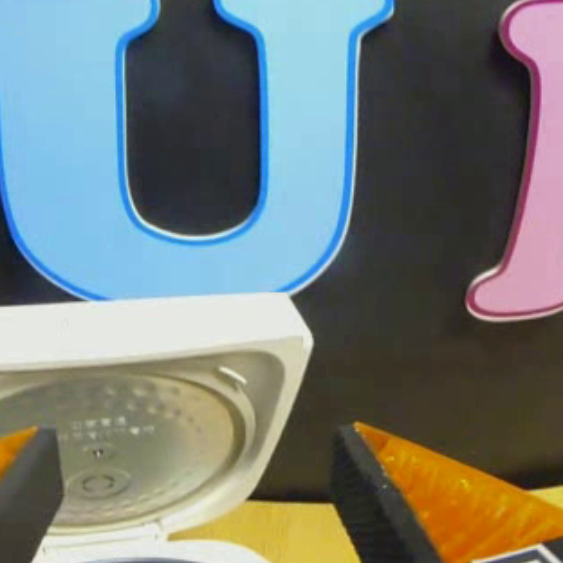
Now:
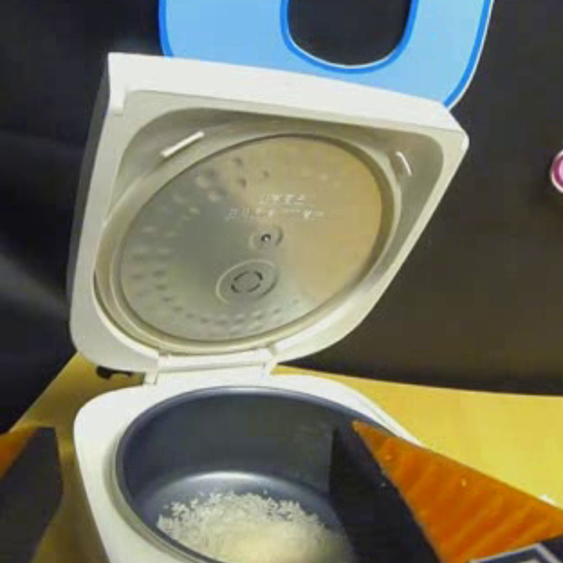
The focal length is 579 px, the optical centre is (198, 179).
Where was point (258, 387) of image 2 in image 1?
[140, 557]
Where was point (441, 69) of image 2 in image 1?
[309, 222]
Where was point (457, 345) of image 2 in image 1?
hidden
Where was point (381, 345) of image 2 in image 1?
[325, 484]
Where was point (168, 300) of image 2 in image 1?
hidden
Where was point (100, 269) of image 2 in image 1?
out of view
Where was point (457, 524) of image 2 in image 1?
on the gripper
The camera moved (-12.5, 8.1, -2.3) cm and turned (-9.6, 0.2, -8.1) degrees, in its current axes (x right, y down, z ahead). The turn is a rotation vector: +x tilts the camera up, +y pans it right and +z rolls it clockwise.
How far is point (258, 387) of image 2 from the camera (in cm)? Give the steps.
Match in image 1: (140, 557)
Lens distortion: too large to triangulate
Estimated depth ≈ 41.5 cm
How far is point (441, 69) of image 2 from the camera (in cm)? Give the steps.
Match in image 1: (309, 222)
Lens distortion: too large to triangulate
Estimated depth ≈ 46.6 cm
